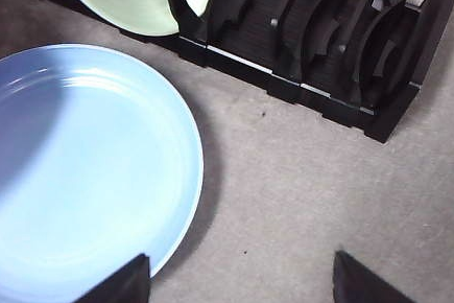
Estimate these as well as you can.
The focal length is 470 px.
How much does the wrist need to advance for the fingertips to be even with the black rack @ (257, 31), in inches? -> ~11.3 inches
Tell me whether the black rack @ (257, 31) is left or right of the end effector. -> Right
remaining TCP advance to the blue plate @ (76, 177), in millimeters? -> ~205 millimeters
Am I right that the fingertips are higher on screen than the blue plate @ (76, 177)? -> No
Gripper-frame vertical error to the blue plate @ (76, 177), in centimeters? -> Down 6.4 centimeters
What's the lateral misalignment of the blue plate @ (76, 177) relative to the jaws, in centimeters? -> Left 11.6 centimeters
